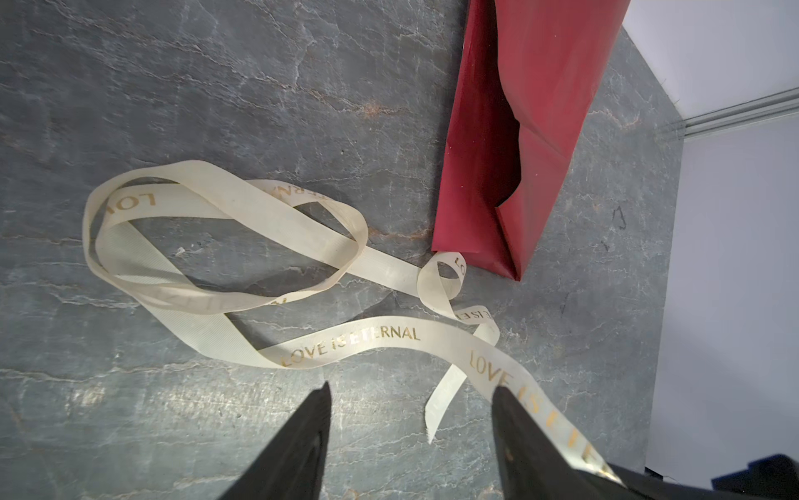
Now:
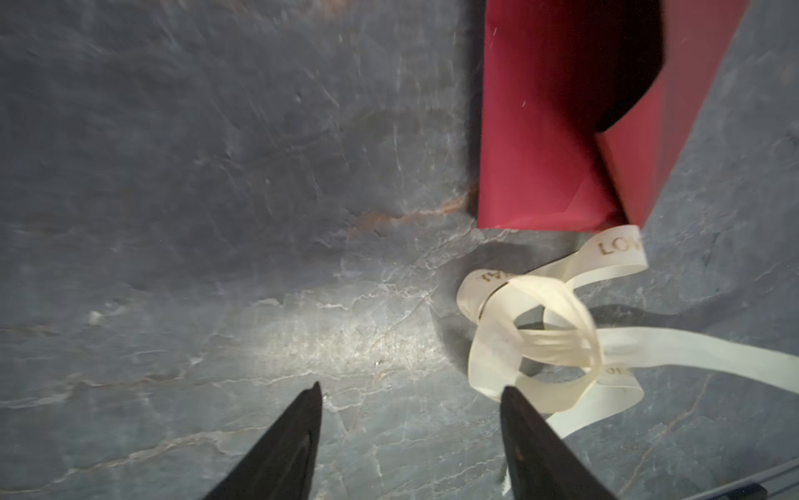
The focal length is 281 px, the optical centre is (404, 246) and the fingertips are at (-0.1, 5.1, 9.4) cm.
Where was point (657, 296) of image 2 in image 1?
[534, 326]
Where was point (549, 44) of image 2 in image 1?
[476, 160]
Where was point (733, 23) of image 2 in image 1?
[561, 174]
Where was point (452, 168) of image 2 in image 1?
[419, 213]
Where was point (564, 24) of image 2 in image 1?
[483, 152]
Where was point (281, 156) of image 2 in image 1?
[325, 181]
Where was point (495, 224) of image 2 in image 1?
[441, 249]
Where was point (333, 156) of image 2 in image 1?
[354, 189]
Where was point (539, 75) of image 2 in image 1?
[470, 174]
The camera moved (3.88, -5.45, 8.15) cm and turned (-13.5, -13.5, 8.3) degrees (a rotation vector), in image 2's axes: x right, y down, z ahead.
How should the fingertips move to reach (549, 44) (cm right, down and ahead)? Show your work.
Same point in image 1: (476, 160)
Lens distortion: small
Corrected for the turn = (476, 160) rotated by (13.5, 13.5, -8.3) degrees = (545, 49)
Parallax in y = 49 - 44 = 5 px, too small to triangulate
Estimated depth: about 14.7 cm
Right of the camera: about 7.6 cm
Down from the camera: about -9.9 cm
Offset = (right, down, depth) - fingertips = (7.6, -9.9, 14.7) - (-0.1, 5.1, 9.4) = (7.7, -15.0, 5.3) cm
Between the fingers? no
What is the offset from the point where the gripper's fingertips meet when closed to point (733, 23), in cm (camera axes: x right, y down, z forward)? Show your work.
Same point in image 1: (561, 174)
Lens distortion: small
Corrected for the turn = (561, 174) rotated by (13.5, 13.5, -8.3) degrees = (668, 38)
Parallax in x = 668 - 733 = -65 px
Pixels from centre = 668 - 404 = 264 px
Depth = (focal length * move right - pixels from centre * move ahead) / parallax = (281 * 3.88 - 264 * 8.15) / (-65) = (1090.28 - 2151.6) / (-65) = -1061.32 / (-65) = 16.3 cm
Right of the camera: about 19.2 cm
Down from the camera: about -12.1 cm
Offset = (right, down, depth) - fingertips = (19.2, -12.1, 16.3) - (-0.1, 5.1, 9.4) = (19.3, -17.2, 6.9) cm
Between the fingers? no
